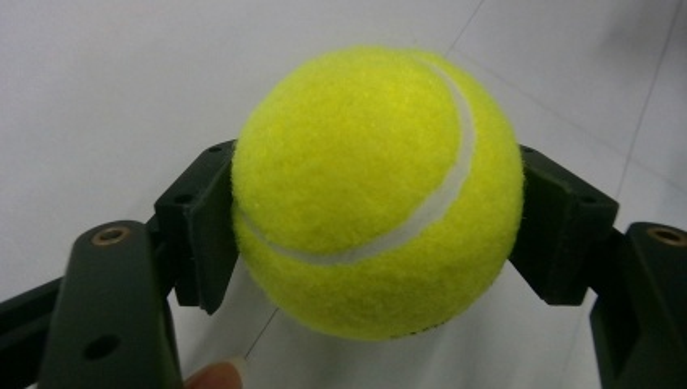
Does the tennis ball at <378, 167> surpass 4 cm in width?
Yes.
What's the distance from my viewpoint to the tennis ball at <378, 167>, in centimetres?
About 6.3 cm.
